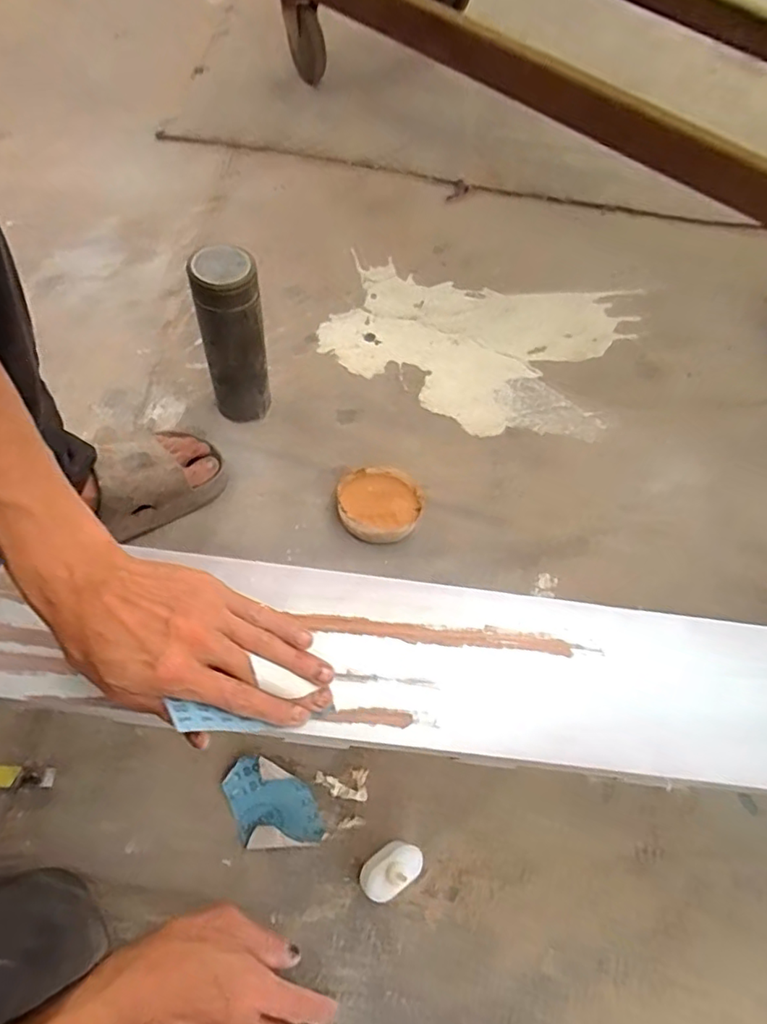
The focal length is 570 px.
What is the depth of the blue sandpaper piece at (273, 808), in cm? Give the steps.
Endpoints: (226, 802), (317, 803)
Real size ~ 8.2 cm
Size in the image = sqrt((317 - 226)**2 + (803 - 802)**2) = 91 px
Depth = focal length * real size / size in the image = 570 * 8.2 / 91 = 51.4 cm
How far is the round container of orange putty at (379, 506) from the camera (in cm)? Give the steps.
Endpoints: (335, 505), (423, 505)
Real size ~ 10.4 cm
Size in the image = 423 - 335 = 88 px
Depth = focal length * real size / size in the image = 570 * 10.4 / 88 = 67.4 cm
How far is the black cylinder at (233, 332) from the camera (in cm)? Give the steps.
Endpoints: (215, 245), (250, 422)
Real size ~ 21.1 cm
Size in the image = sqrt((250 - 215)**2 + (422 - 245)**2) = 180 px
Depth = focal length * real size / size in the image = 570 * 21.1 / 180 = 66.8 cm
